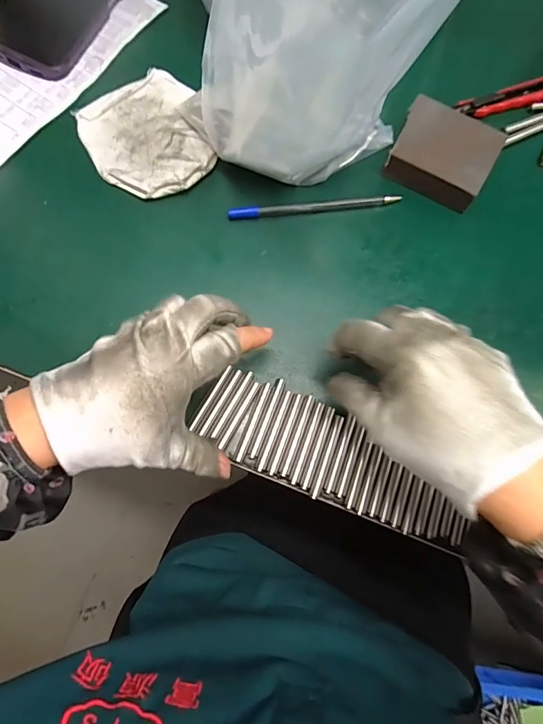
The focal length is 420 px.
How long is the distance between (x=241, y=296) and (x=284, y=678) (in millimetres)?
253

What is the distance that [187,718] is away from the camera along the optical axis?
0.681 ft

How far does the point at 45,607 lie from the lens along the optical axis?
3.057ft

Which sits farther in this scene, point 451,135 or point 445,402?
point 451,135

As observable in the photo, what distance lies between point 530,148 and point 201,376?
362 millimetres

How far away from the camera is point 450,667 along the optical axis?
0.39 meters

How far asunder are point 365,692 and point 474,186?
0.37 meters

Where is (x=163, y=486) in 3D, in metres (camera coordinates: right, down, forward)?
(-0.271, 0.313, 1.051)

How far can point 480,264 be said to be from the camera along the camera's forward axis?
0.34 metres

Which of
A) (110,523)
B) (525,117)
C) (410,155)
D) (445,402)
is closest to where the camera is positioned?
(445,402)

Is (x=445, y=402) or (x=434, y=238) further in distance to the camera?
(x=434, y=238)

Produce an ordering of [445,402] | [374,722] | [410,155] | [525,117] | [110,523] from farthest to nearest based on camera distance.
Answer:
[110,523] > [525,117] > [410,155] > [374,722] > [445,402]

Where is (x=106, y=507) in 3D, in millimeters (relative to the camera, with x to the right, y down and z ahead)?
(-397, 349, 1005)

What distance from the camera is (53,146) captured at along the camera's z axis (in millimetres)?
353

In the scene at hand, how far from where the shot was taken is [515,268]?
1.109ft

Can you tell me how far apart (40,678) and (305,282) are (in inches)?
11.46

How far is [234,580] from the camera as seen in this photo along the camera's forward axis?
0.38 metres

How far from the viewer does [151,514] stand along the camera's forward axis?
104.0 cm

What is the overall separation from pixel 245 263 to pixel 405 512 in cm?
21.5

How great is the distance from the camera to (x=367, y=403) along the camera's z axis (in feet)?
0.73

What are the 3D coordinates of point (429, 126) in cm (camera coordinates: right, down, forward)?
(12.8, -19.2, 34.1)

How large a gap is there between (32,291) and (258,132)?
0.21 metres

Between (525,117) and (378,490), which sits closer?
(378,490)
